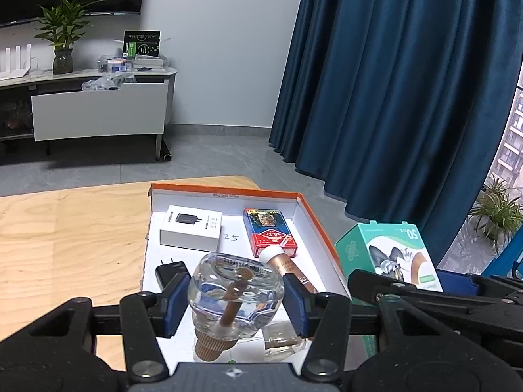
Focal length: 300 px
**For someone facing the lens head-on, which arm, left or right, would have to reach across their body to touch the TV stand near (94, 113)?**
Left

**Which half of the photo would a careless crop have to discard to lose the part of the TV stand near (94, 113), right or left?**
Left

